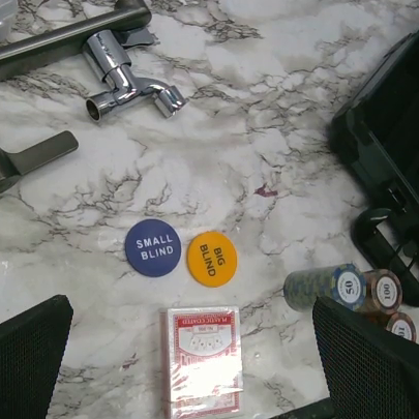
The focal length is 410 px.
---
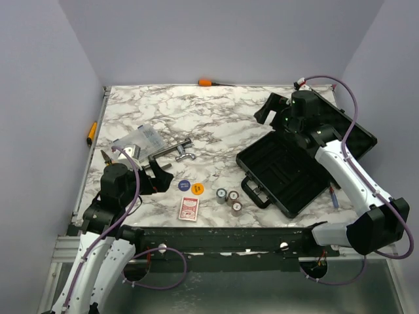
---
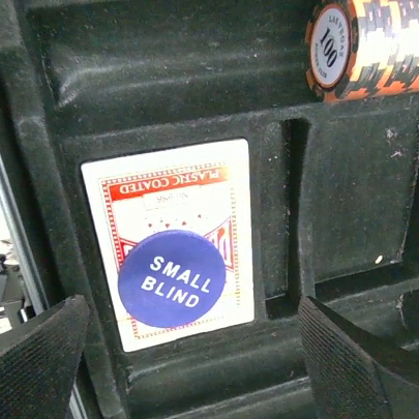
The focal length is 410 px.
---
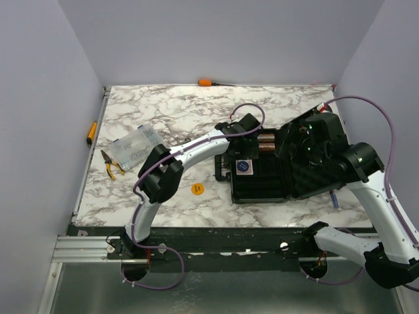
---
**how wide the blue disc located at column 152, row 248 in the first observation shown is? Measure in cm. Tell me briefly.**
4.7 cm wide.

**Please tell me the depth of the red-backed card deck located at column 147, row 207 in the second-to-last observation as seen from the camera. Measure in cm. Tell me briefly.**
Around 16.1 cm.

